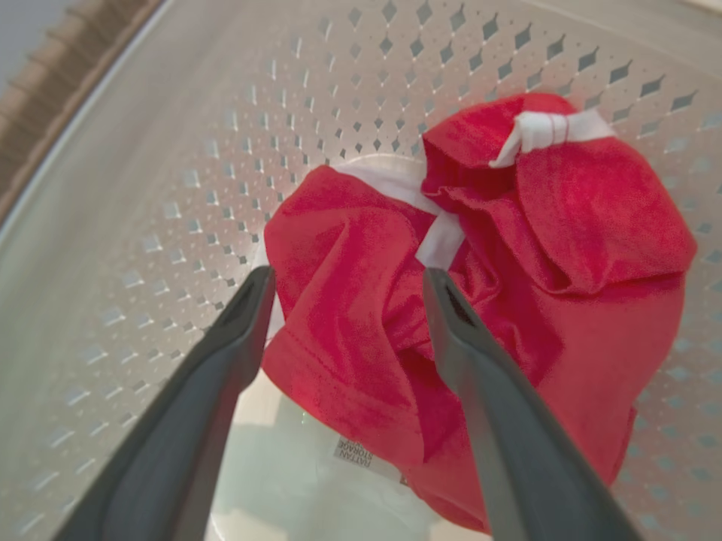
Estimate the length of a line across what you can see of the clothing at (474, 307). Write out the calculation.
Physical size ≈ 16.7 cm
Edge pixels: (366, 448), (608, 134)
Apparent size = √((608 - 366)² + (448 - 134)²) = 396 px
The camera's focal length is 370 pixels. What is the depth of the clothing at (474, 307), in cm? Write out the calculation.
Distance = focal length · physical size / apparent size = 370 · 16.7 / 396 = 15.6 cm
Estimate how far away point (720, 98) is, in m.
0.121
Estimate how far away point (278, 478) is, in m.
0.189
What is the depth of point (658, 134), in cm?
14.3
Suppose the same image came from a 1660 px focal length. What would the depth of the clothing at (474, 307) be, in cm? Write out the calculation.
Distance = focal length · physical size / apparent size = 1660 · 16.7 / 396 = 70.0 cm
